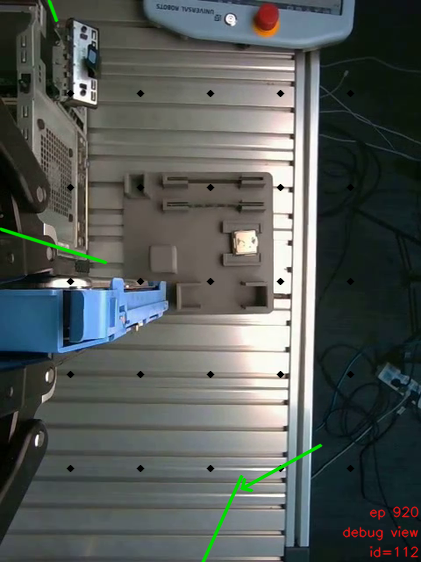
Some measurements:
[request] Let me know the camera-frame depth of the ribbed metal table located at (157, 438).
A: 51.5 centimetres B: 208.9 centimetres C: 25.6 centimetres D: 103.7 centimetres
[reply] A
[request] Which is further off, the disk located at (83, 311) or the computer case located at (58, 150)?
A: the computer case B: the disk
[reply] A
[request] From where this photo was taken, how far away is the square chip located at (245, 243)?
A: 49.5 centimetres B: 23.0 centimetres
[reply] A
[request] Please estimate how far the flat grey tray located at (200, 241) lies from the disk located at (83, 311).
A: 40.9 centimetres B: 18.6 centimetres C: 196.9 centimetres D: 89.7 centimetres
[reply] A
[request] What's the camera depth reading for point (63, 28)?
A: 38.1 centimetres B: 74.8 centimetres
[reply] A
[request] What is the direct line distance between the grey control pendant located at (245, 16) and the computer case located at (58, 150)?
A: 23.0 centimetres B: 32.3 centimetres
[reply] B
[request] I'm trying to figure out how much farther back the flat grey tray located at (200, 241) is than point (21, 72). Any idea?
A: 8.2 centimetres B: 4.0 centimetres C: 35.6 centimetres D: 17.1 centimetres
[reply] D
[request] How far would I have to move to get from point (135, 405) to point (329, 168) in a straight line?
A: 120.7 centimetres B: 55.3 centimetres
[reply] A
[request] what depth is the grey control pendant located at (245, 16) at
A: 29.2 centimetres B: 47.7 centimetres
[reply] B
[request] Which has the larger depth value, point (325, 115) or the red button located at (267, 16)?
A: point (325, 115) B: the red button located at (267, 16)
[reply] A
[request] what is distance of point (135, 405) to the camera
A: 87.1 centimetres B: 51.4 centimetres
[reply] B
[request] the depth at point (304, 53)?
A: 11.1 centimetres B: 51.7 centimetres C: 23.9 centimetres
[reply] B
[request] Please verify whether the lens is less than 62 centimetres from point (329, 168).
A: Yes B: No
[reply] B
